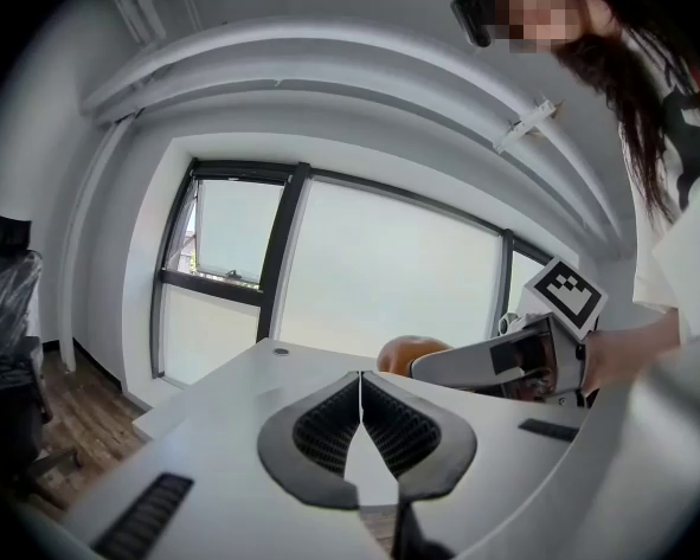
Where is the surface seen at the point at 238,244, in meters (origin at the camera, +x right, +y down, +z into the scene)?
(-0.831, -0.266, 1.215)

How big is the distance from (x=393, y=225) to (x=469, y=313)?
2.868 ft

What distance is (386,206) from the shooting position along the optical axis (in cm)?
115.7

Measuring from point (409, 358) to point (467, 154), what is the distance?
1321 millimetres

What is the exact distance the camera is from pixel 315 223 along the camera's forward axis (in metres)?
1.112

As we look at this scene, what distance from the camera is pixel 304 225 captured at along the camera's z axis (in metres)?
1.106

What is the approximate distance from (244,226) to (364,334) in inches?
44.71

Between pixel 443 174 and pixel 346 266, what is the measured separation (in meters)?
0.797

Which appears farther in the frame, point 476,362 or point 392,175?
point 392,175

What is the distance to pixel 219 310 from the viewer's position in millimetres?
1025

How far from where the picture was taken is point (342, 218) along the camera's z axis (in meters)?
1.128

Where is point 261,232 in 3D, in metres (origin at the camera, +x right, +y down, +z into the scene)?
(-0.634, -0.338, 1.192)

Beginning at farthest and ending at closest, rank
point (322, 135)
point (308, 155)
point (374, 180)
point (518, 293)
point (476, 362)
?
point (518, 293) > point (374, 180) > point (308, 155) > point (322, 135) > point (476, 362)

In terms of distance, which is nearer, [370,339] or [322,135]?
[322,135]

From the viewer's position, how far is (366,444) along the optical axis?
0.817 feet

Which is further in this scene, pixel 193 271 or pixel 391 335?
pixel 193 271

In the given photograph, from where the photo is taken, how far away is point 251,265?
125.0 centimetres

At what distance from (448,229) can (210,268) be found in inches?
74.22

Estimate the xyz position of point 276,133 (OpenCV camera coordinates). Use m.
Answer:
(-0.403, -0.789, 0.775)

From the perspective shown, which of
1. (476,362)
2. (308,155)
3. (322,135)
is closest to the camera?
(476,362)

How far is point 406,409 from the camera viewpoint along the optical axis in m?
0.062

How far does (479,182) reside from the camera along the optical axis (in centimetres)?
86.4

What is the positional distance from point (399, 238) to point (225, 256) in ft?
4.266
